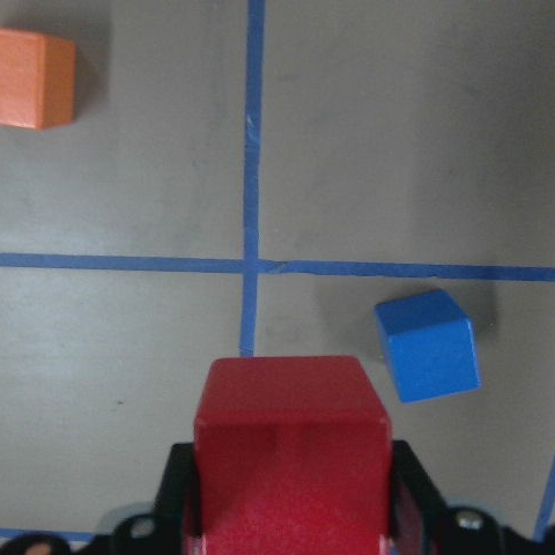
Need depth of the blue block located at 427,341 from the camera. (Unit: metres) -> 0.32 m
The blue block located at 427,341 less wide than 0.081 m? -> yes
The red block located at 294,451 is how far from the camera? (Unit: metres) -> 0.13 m
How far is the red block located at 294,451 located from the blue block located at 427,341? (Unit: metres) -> 0.21 m
